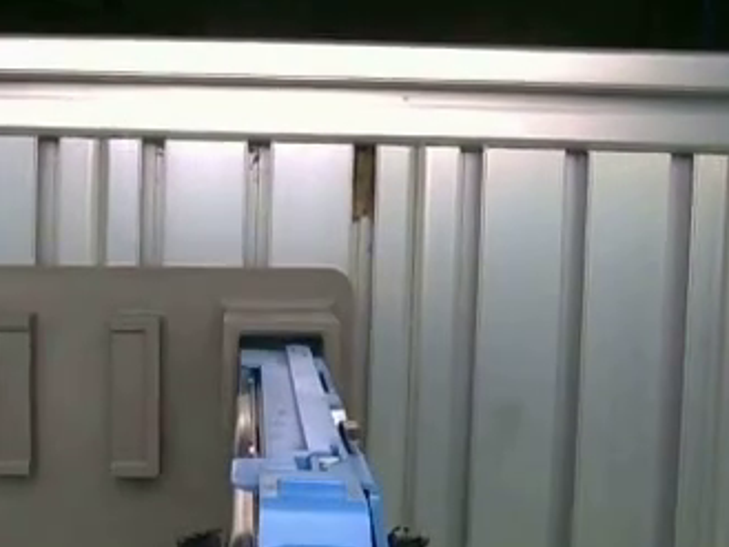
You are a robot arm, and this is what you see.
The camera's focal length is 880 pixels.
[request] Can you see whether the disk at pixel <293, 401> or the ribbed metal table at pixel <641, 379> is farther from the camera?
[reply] I think the ribbed metal table.
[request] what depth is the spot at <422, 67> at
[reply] Its depth is about 330 millimetres.
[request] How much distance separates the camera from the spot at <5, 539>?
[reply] The spot at <5, 539> sits about 317 millimetres away.
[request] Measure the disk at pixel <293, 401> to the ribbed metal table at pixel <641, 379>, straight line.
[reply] My estimate is 187 millimetres.
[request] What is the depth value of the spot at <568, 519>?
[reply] Close to 351 millimetres.
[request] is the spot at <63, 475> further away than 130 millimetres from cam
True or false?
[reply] true
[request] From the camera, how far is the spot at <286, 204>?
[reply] Looks like 329 millimetres.
